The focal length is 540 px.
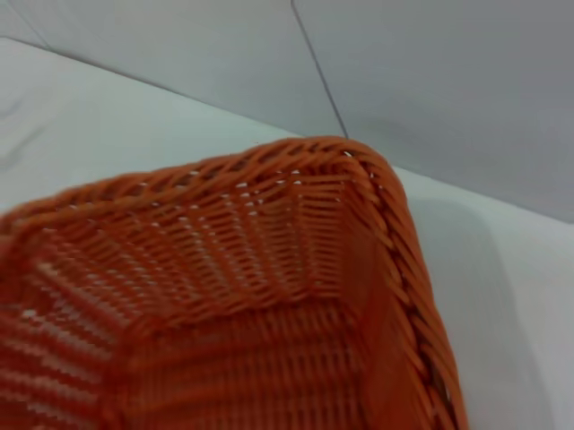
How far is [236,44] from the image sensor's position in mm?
336

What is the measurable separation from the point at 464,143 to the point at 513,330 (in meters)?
0.096

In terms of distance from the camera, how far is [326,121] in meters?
0.351

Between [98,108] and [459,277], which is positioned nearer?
[459,277]

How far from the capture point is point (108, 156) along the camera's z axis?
46.0 cm

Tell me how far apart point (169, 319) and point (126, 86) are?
0.264 meters

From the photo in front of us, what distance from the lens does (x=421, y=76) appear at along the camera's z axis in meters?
0.255

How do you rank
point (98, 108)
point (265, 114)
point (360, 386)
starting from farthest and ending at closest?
1. point (98, 108)
2. point (265, 114)
3. point (360, 386)

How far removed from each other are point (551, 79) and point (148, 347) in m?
0.269

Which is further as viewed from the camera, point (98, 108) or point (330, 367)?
point (98, 108)

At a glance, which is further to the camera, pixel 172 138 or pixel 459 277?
pixel 172 138

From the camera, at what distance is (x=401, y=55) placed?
9.92 inches

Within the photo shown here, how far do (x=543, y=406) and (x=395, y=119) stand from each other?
0.519 ft

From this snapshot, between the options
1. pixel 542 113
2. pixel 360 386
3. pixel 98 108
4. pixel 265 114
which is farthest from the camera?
pixel 98 108

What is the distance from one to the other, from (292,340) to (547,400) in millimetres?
136

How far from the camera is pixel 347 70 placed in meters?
0.287

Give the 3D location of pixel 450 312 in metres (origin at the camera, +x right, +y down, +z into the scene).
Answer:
(0.082, 0.050, 0.283)

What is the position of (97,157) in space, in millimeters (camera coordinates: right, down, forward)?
(-167, -50, 465)

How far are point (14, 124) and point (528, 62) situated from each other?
0.496 metres

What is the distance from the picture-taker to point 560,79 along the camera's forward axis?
208mm

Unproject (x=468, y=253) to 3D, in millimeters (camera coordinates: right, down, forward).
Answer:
(96, 21, 298)

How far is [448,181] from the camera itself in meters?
0.322

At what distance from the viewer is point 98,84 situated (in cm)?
53.3
